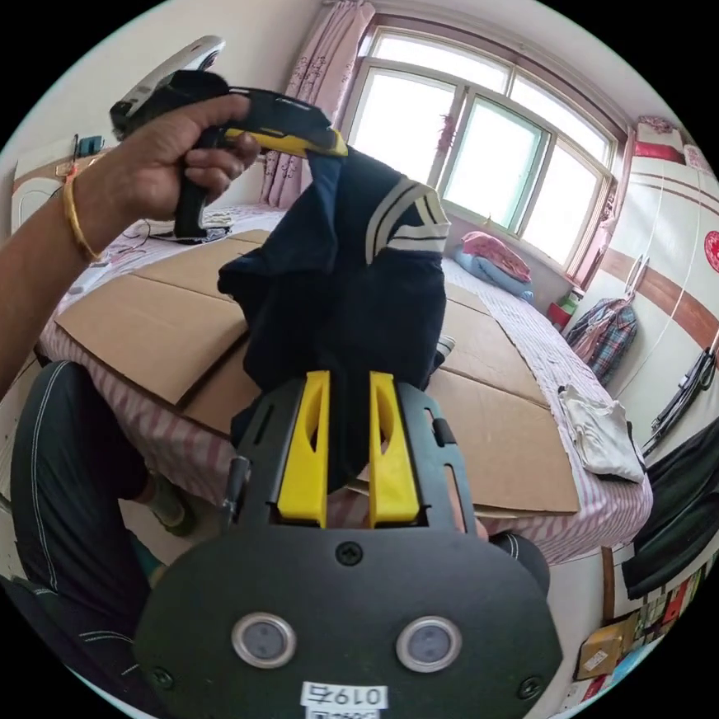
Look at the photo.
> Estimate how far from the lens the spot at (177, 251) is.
71.2 cm.
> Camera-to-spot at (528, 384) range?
59.0 cm.
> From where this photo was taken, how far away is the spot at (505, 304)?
142.2 cm.
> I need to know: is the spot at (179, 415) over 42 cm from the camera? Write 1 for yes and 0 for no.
0
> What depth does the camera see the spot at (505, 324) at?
105.3 cm.
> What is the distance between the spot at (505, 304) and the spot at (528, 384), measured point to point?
107.4 cm.
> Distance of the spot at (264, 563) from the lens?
3.7 cm.
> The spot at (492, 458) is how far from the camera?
35.0 cm.
